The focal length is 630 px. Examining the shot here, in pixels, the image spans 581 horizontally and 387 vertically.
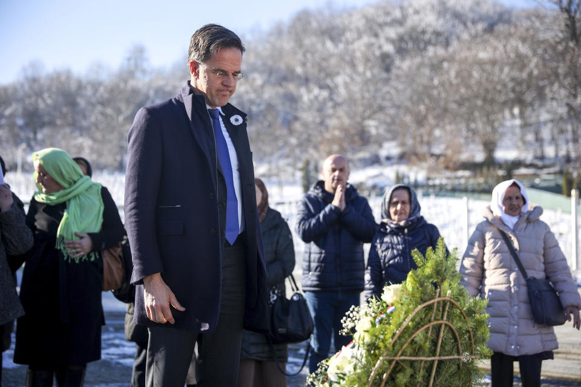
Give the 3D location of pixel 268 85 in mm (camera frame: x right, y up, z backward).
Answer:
(-2704, 13224, -76750)

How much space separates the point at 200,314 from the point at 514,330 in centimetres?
269

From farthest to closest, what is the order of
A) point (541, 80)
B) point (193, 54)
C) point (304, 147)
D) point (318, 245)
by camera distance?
1. point (304, 147)
2. point (541, 80)
3. point (318, 245)
4. point (193, 54)

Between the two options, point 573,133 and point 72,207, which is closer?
point 72,207

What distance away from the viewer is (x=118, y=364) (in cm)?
610

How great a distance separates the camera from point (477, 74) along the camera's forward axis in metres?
46.1

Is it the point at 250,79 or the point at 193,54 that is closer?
the point at 193,54

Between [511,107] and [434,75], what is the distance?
34.3 feet

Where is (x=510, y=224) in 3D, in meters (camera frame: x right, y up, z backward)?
(1.58, -0.22, -4.51)

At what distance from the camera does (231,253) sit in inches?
106

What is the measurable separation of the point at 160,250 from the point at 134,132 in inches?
19.2

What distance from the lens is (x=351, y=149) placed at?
164 feet

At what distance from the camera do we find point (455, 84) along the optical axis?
155 feet

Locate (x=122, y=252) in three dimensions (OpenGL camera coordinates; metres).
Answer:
(-1.21, -0.43, -4.53)

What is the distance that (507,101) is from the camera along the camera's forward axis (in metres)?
46.5

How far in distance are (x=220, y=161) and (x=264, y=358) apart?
2081mm

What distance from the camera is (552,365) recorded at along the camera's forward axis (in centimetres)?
576

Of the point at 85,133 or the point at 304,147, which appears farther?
the point at 85,133

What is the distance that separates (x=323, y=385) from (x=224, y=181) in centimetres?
93

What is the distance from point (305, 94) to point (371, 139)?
13.2 metres

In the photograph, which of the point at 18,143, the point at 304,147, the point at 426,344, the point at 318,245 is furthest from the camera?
the point at 18,143

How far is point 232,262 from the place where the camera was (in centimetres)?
269

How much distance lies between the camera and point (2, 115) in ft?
232
